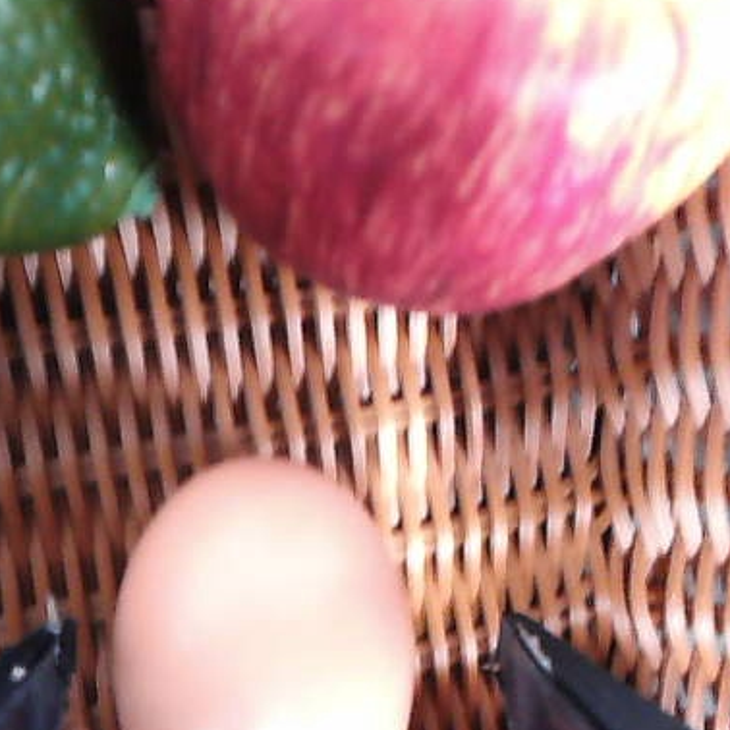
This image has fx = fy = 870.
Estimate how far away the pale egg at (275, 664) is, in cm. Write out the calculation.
Physical size ≈ 4.1 cm
Edge pixels: (114, 664), (414, 664)
Size in pixels = 414 − 114 = 300 px
Depth = focal length × physical size ÷ size in pixels = 870 × 4.1 ÷ 300 = 11.9 cm
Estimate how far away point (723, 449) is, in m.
0.134
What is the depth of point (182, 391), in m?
0.144
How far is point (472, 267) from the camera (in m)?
0.091
